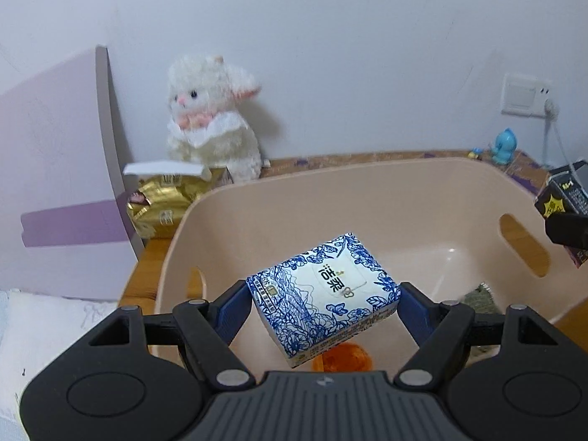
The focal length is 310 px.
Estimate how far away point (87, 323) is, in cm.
53.2
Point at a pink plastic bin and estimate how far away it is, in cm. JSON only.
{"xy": [283, 199], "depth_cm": 28.9}
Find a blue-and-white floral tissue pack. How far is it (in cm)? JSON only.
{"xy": [325, 295], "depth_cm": 13.7}
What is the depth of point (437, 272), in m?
0.33
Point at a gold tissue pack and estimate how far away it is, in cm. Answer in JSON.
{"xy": [170, 203], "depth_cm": 38.5}
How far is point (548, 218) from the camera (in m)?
0.14
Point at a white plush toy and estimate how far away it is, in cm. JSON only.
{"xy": [212, 120], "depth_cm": 42.5}
